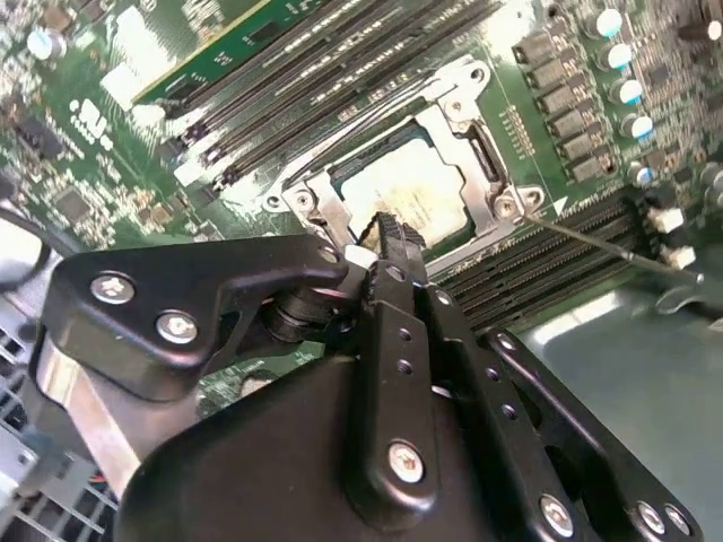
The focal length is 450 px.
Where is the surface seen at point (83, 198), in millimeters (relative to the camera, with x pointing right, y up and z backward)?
(-117, 30, -188)

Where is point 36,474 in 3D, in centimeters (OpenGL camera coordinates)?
(-11.9, -7.6, -16.3)

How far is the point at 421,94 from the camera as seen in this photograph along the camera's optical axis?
0.168m

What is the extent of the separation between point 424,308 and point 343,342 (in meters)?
0.027

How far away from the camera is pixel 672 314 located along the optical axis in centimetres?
18.7

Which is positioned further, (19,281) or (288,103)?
(19,281)

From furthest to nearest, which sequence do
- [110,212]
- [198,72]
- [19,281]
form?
[19,281]
[110,212]
[198,72]

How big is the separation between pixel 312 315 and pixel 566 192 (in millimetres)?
133

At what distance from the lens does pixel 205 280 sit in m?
0.082

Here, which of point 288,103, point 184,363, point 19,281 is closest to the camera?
point 184,363

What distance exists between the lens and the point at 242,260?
93mm

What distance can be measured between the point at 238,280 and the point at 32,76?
0.147 meters

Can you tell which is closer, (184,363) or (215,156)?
(184,363)

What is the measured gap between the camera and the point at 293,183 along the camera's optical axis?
0.598 ft

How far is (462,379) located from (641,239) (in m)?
0.147

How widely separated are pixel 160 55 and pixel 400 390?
154 millimetres

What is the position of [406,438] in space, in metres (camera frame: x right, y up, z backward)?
(0.007, -0.025, -0.066)

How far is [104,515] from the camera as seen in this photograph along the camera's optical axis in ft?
0.736

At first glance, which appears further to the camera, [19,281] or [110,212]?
[19,281]

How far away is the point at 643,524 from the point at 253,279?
0.269 feet

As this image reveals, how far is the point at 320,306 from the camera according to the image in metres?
0.109

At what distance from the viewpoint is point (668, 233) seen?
17.9 cm

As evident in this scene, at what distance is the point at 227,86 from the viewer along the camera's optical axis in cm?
16.5
